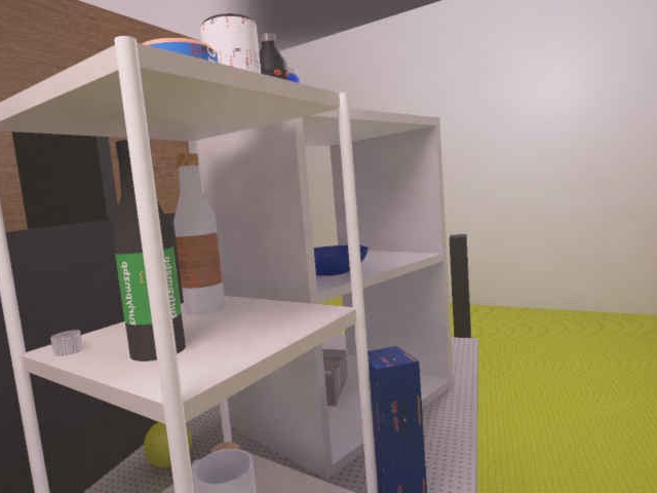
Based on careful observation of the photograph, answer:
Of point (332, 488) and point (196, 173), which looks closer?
point (196, 173)

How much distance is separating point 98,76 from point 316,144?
0.761 metres

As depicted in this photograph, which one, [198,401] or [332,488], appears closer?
[198,401]

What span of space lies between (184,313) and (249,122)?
0.961 ft

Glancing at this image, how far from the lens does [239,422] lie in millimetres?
866

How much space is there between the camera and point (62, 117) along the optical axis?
453 mm

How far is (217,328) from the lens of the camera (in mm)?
554

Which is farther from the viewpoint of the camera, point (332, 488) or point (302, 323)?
point (332, 488)

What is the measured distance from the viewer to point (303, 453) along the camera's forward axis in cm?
74.2

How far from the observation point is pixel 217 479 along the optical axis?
623mm

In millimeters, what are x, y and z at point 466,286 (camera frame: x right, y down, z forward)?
(769, 222, 2525)

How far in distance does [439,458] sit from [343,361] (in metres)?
0.321

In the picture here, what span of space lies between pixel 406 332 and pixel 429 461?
35.6 centimetres

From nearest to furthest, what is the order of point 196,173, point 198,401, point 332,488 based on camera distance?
point 198,401
point 196,173
point 332,488

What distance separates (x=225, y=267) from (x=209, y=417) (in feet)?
1.161

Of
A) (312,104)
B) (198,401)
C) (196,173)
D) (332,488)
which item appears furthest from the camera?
(332,488)

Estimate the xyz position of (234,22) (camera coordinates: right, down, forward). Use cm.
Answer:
(-11.8, -28.1, 54.4)

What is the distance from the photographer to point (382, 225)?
1066 mm

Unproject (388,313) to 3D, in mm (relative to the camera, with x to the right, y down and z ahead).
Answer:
(146, 165, 1093)

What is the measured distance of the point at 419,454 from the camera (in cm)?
63.0

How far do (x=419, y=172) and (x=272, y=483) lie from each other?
67.3 centimetres

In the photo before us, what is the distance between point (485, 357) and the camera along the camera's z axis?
2.692 metres

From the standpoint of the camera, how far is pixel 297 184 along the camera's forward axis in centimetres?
65.6
